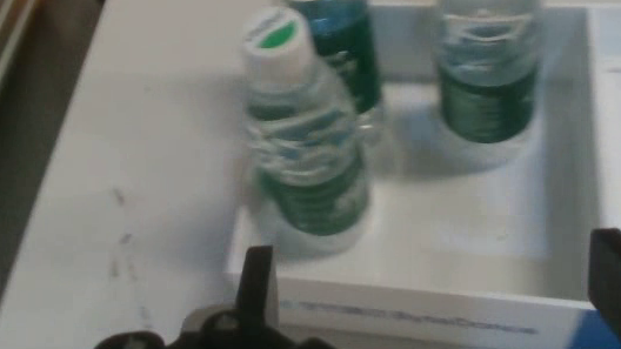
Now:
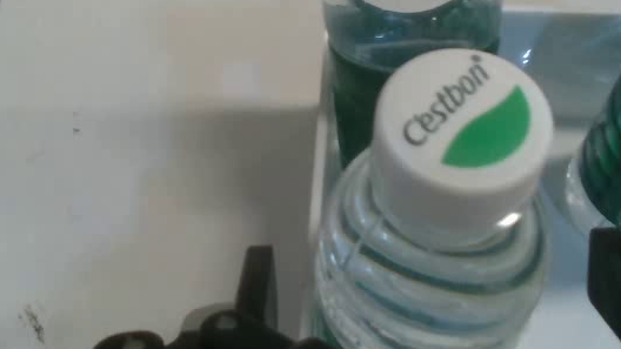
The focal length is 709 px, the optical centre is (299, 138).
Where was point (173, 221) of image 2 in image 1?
[201, 143]
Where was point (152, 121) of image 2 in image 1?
[193, 84]
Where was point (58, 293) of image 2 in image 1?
[131, 183]
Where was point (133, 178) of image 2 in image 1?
[179, 118]
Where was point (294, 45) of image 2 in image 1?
hidden
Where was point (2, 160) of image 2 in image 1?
[101, 108]
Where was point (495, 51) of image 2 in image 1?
[368, 25]
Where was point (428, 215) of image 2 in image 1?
[261, 77]
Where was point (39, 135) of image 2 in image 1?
[123, 94]
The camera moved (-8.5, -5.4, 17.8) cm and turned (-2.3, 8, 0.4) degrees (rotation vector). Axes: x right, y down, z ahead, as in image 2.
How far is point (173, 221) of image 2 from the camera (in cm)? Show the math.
Match in image 1: (201, 143)
Lens distortion: small
With the camera's turn undone = (201, 143) rotated by (2.3, -8, -0.4) degrees = (97, 115)
Shift in y = 115 - 221 = -106 px
Pixels from centre = 115 - 138 = -23 px
Depth = (focal length * move down - pixels from centre * move ahead) / shift = (709 * (-5.4) - (-23) * 17.8) / (-106) = (-3828.6 - (-409.4)) / (-106) = -3419.2 / (-106) = 32.3 cm
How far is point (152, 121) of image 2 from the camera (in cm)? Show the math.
Match in image 1: (193, 84)
Lens distortion: small
With the camera's turn undone = (193, 84) rotated by (2.3, -8, -0.4) degrees = (88, 54)
Shift in y = 54 - 121 = -67 px
Pixels from centre = 54 - 138 = -84 px
Depth = (focal length * move down - pixels from centre * move ahead) / shift = (709 * (-5.4) - (-84) * 17.8) / (-67) = (-3828.6 - (-1495.2)) / (-67) = -2333.4 / (-67) = 34.8 cm
